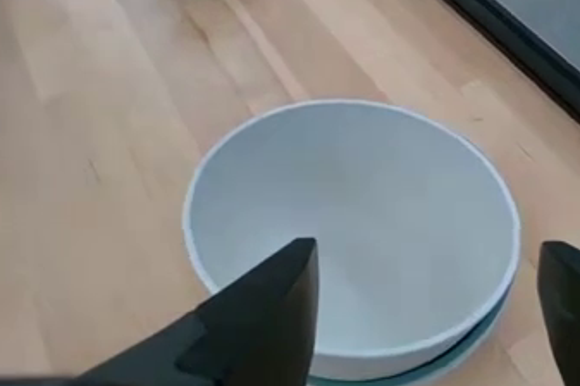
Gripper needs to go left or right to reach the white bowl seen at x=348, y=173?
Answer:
Left
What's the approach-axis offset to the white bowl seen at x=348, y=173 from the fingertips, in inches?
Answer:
About 7.7 inches
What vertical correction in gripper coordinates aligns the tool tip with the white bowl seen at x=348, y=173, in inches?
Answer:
Down: 2.0 inches
